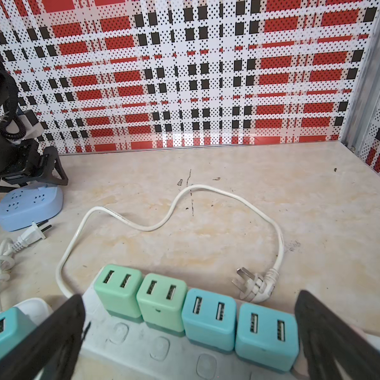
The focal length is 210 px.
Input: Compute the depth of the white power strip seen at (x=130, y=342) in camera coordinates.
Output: 19.1 cm.
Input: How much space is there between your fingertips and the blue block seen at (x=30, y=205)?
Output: 39.2 cm.
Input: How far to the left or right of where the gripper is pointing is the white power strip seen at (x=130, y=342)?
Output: Left by 5.0 cm.
